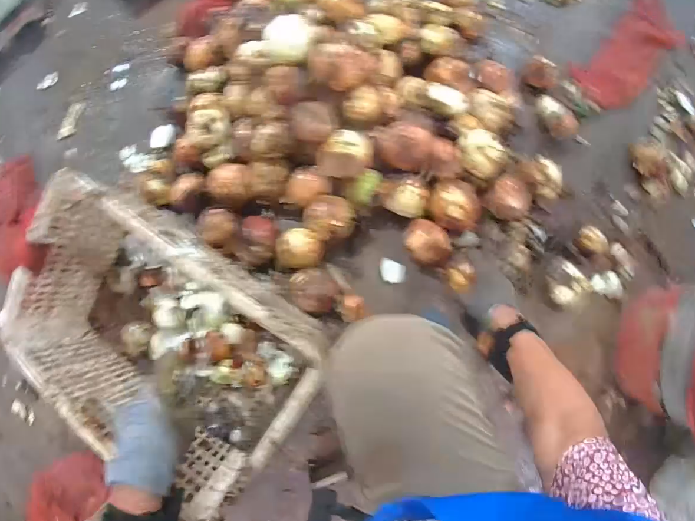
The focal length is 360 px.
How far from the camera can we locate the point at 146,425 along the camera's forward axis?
279 mm

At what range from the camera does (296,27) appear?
0.512 metres

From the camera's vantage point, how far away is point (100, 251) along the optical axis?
0.619 m

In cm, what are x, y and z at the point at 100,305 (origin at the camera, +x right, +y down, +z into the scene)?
(-55.4, 9.2, 67.2)

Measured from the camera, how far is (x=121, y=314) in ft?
2.185

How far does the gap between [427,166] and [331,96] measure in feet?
0.679

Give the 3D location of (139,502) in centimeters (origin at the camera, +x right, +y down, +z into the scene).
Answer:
(-19.5, 22.4, 24.1)

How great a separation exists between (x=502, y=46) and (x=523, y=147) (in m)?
0.286

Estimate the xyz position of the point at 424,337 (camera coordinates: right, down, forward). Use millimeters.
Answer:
(57, 56, 259)

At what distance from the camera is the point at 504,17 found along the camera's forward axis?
697mm

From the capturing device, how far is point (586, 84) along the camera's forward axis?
26.21 inches

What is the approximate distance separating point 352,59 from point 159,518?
0.691 m

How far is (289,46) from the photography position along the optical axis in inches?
20.70

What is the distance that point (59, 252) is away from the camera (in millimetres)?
510

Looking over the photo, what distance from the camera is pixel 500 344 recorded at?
480 mm

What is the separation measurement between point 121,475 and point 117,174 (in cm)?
73.8
